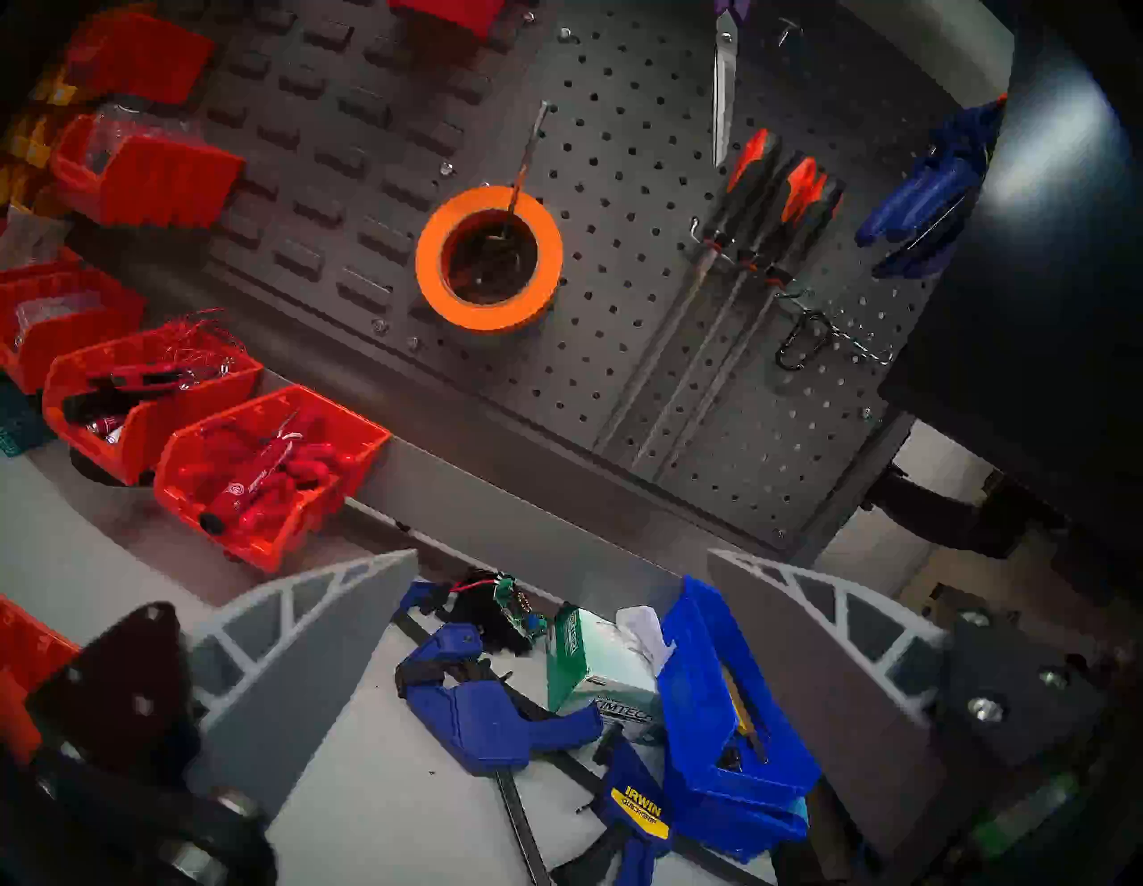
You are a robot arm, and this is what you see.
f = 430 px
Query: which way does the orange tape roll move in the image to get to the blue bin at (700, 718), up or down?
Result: down
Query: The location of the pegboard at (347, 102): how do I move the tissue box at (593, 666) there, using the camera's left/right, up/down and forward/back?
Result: 8.7 in left, 20.0 in up and 1.7 in back
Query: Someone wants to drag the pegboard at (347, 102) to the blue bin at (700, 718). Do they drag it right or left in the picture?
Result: right
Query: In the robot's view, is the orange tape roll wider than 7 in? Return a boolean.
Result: false
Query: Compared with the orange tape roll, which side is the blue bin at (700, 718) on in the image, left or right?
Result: right
